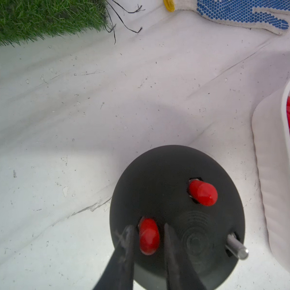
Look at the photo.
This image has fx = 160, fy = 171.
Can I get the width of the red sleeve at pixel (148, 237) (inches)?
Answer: 0.4 inches.
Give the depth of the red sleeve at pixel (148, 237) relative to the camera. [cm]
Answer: 8.8 centimeters.
